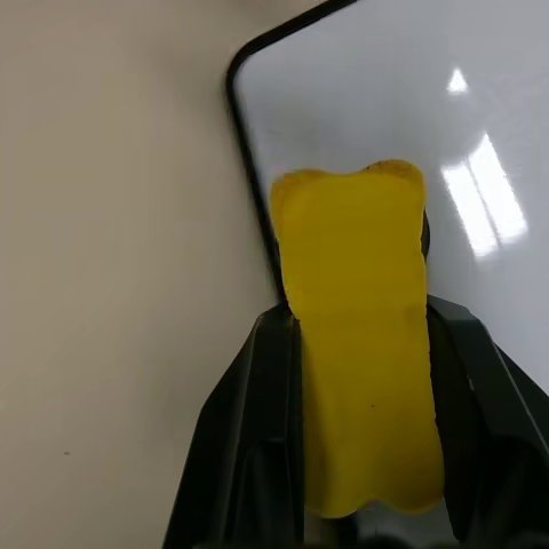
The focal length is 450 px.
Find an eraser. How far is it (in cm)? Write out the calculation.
Location: (353, 287)
Edge pixels: (345, 173), (369, 501)
Apparent span = √((369 - 345)² + (501 - 173)²) = 329 px
True span ≈ 6.2 cm
Distance from the camera = focal length · true span / apparent span = 450 · 6.2 / 329 = 8.5 cm
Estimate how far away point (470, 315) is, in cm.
8.4
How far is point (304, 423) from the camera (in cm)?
8.0
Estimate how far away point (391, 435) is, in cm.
7.9
